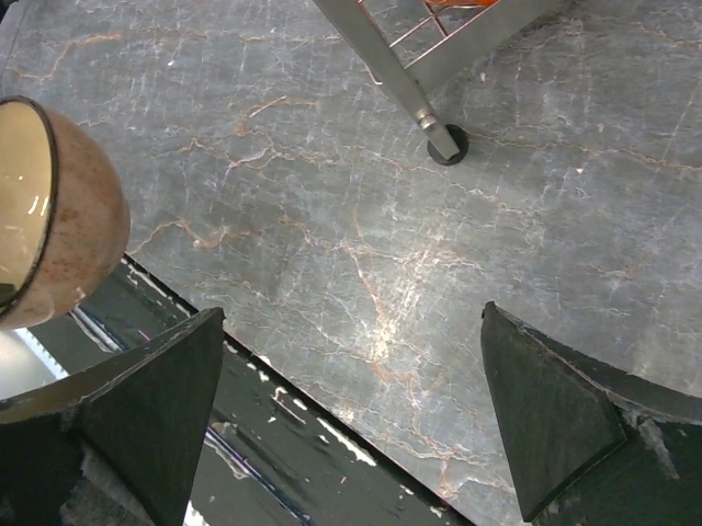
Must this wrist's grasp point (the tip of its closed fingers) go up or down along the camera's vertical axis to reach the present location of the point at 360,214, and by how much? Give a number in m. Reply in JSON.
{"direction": "up", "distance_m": 0.048}

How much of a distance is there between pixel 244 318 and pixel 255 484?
11.1 cm

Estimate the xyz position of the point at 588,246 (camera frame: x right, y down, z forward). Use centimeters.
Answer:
(12.2, -0.9, 24.1)

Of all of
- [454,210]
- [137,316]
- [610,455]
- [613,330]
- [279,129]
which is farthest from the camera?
[137,316]

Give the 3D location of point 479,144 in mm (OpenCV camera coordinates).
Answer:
(74, -69, 272)

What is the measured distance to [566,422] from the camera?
0.293 feet

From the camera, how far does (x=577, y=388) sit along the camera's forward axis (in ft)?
0.277

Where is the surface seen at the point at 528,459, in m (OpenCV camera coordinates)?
(0.041, 0.046, 0.109)

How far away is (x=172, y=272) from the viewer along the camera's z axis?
373mm

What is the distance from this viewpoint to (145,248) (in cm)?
39.0

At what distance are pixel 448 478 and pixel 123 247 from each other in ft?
0.746

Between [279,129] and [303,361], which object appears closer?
[303,361]

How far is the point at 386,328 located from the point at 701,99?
19.9 centimetres

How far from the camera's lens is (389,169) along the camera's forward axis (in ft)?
0.974

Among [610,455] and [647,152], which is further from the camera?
[647,152]

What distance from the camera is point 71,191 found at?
237 mm

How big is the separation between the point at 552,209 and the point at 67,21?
0.502 meters

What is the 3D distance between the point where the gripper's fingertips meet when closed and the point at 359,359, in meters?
0.149

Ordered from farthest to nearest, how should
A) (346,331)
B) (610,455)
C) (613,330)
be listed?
(346,331)
(613,330)
(610,455)

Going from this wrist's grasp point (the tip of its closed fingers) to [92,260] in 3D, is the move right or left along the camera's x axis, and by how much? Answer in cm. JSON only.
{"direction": "left", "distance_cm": 13.7}

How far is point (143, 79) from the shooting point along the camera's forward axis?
1.359ft

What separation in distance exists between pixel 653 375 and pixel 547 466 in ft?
0.530

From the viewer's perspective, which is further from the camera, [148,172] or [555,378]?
[148,172]

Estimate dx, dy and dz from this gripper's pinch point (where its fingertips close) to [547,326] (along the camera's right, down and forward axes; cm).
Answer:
(10.3, 1.6, 9.6)

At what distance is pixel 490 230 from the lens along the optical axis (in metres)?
0.264

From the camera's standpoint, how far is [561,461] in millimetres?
92

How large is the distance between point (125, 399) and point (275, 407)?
0.242 m
